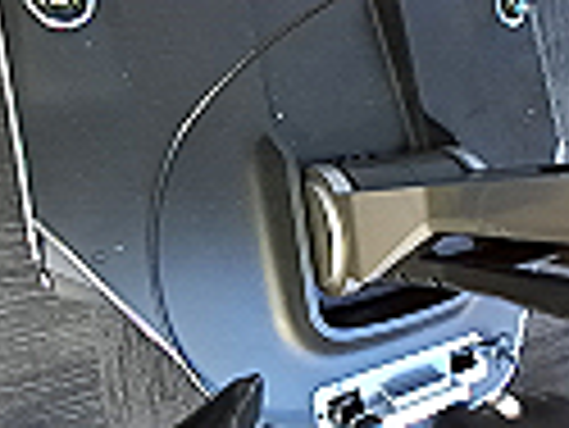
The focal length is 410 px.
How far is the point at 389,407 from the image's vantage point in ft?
1.373

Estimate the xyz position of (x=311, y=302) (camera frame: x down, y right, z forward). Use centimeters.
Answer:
(8.7, 2.7, 39.9)

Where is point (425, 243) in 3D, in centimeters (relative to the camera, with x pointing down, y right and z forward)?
(2.1, 10.2, 28.8)

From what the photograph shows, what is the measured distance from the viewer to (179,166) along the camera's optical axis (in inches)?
15.80

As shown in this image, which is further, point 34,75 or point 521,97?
point 521,97

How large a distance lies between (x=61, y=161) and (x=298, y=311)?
25.6cm

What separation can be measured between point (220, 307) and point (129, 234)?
10.7 cm

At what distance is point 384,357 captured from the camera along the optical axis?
44.6 centimetres

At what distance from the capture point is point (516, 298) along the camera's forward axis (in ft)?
0.747

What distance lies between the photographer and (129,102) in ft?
1.291

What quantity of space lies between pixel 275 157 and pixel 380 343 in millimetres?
234

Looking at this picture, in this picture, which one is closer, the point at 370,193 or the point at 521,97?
the point at 370,193

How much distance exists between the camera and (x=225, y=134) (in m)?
0.418

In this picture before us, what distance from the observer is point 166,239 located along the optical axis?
0.389m

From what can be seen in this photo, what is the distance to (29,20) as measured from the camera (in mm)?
373

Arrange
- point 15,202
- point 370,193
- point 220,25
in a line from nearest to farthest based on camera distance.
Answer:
point 370,193 < point 220,25 < point 15,202

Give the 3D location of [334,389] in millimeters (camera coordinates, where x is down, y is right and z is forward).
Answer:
(185, 53, 423)

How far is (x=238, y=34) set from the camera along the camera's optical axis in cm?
43.6

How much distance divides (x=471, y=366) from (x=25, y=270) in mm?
622

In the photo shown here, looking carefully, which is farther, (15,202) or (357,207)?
(15,202)

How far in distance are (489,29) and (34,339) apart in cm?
78.3

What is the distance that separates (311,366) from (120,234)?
227 millimetres

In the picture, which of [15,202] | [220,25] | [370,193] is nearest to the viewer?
[370,193]
